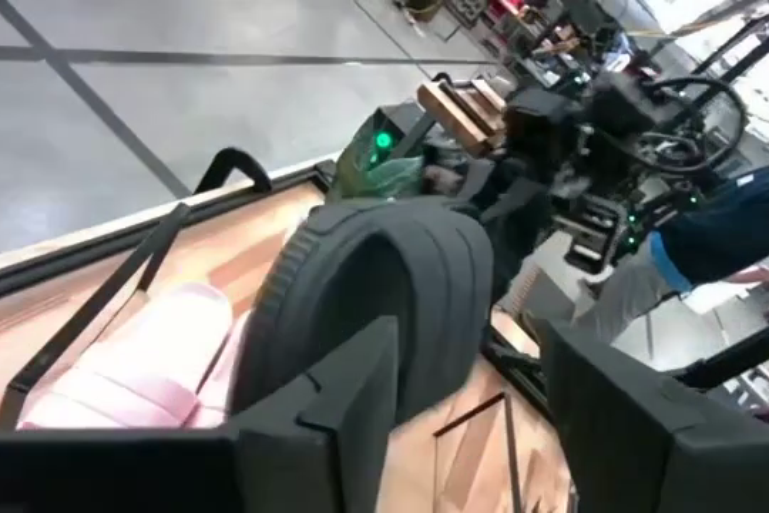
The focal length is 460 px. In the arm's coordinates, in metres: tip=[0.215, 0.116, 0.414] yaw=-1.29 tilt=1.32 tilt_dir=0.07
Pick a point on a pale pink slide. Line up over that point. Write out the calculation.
Pale pink slide: pixel (134, 362)
Going straight down, the gripper lands: below the image
Offset right in the image ≈ -0.069 m
Offset up in the image ≈ 0.167 m
Image right, in the arm's axes = (cos(yaw), sin(yaw)) = (cos(-1.29), sin(-1.29)) = (0.277, -0.961)
Image up, in the arm's axes = (-sin(yaw), cos(yaw)) = (0.961, 0.277)
Move = offset right · image right + offset up · image up = -0.069 · (0.277, -0.961) + 0.167 · (0.961, 0.277) = (0.141, 0.113) m
New position = tip + move = (0.215, 0.116) + (0.141, 0.113) = (0.356, 0.229) m
Length of the move = √(0.141² + 0.113²) = 0.181 m
Lined up before the move (within 0.02 m)? 0.181 ≥ 0.02, so no
